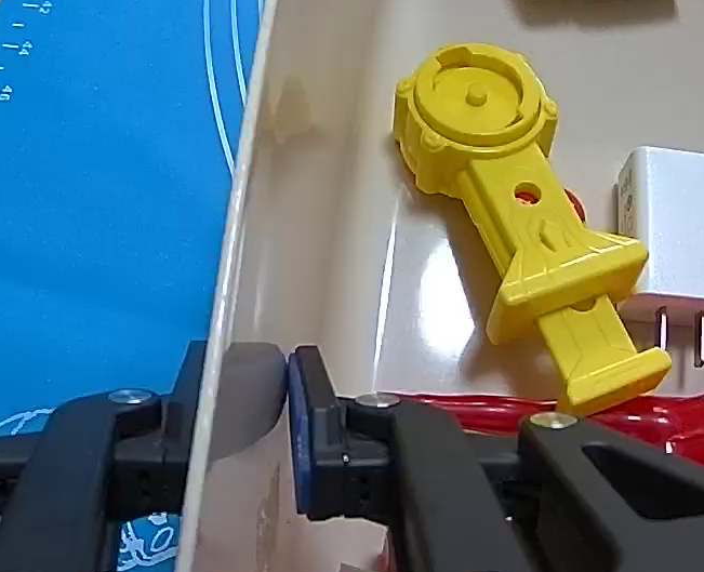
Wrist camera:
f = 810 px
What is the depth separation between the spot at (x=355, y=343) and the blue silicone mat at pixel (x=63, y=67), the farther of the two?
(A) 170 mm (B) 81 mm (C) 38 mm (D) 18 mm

(C)

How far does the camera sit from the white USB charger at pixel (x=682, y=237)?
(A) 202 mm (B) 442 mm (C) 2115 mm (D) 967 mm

(A)

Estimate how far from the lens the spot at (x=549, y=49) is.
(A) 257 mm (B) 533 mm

(A)

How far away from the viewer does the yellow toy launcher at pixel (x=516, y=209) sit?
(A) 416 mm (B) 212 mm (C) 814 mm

(B)

